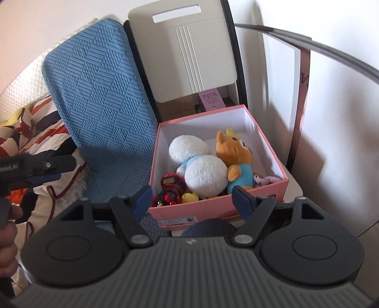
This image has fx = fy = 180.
Q1. Please verify whether the lens is less than 26 inches from the open pink box near (213, 206).
A1. yes

Q2. Straight-line distance, the surface at (289, 112) to the open pink box near (213, 206) in inches?
A2. 13 inches

Q3. How far into the scene is the surface at (289, 112), counting from the camera in inches?
A3. 17 inches

Q4. If I'm looking through this camera, how far away is the orange bear plush near (234, 156) in inches?
A4. 15 inches

Q5. quick q: the blue textured cushion near (107, 106) under 32 inches from the cam?
A5. yes

Q6. Range to the surface at (68, 191) in inches?
A6. 19 inches

